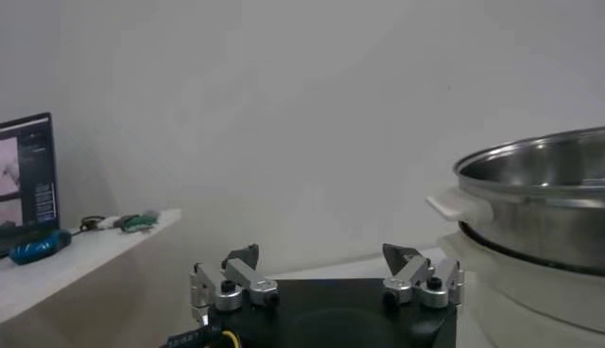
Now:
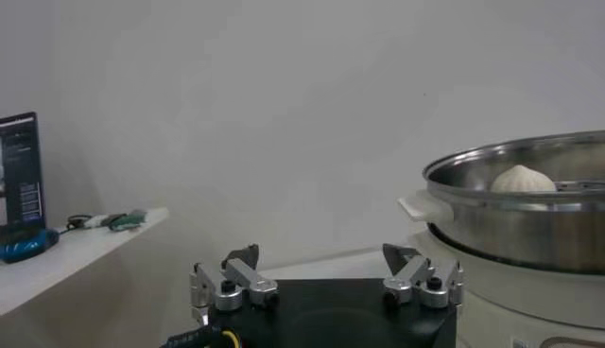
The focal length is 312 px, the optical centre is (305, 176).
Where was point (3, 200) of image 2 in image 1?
[18, 200]
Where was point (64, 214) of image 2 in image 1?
[78, 215]
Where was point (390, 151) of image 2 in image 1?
[411, 149]
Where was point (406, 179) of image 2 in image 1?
[429, 178]
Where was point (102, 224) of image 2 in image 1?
[115, 225]
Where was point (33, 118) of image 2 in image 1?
[48, 119]
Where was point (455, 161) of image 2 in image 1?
[489, 156]
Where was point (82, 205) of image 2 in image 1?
[97, 206]
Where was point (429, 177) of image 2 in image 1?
[461, 172]
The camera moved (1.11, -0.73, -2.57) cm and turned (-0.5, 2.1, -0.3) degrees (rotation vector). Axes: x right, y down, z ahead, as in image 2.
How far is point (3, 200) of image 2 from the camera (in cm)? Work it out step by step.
Same point in image 1: (18, 200)
Lens distortion: small
Corrected for the turn = (18, 200) rotated by (0.5, -2.1, 0.3) degrees = (-4, 196)
Shift in x = -4 − 3 = -7 px, too small to triangulate
Estimated depth ≈ 62.2 cm
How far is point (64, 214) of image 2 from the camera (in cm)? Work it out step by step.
Same point in image 1: (78, 215)
Lens distortion: small
Corrected for the turn = (78, 215) rotated by (0.5, -2.1, 0.3) degrees = (60, 212)
Shift in x = 60 − 64 = -4 px, too small to triangulate
Estimated depth ≈ 74.5 cm
